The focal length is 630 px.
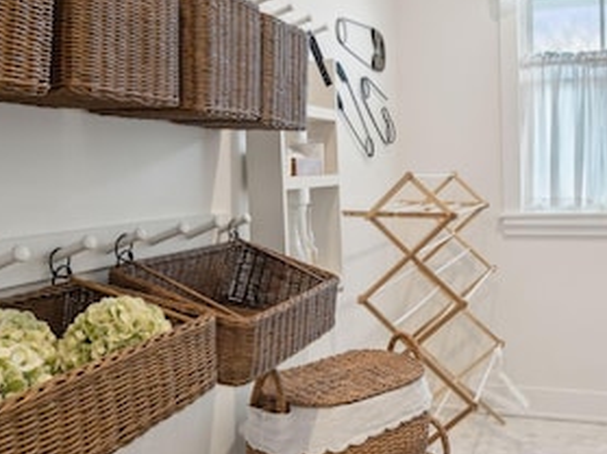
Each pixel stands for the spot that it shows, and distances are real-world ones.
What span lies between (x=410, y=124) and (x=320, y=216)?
1247 mm

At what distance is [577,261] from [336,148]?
4.64ft

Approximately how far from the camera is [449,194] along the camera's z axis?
3.00 meters

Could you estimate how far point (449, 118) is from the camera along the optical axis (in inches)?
118

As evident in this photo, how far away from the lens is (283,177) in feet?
5.49

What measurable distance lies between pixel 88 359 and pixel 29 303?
0.71 ft

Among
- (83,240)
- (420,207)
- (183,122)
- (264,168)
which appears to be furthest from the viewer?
(420,207)

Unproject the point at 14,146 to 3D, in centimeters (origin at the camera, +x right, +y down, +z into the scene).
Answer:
(-46, -13, 108)

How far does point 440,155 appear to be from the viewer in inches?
119

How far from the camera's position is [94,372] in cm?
82

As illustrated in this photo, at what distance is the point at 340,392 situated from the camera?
1.55 metres

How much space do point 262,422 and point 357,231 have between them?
108cm

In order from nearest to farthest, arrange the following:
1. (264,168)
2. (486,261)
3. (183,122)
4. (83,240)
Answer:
(83,240), (183,122), (264,168), (486,261)

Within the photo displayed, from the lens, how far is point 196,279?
56.7 inches

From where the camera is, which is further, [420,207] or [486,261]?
[486,261]

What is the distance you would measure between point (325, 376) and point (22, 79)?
1131mm

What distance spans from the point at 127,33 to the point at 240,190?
79 centimetres

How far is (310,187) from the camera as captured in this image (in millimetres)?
1805

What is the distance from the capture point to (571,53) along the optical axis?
8.86ft

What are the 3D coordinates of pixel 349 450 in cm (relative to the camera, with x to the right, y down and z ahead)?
(11, 51, 150)

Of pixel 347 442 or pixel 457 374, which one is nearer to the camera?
pixel 347 442

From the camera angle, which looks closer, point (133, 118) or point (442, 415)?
point (133, 118)

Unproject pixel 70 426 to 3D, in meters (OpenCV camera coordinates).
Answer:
(-0.26, 0.23, 0.79)
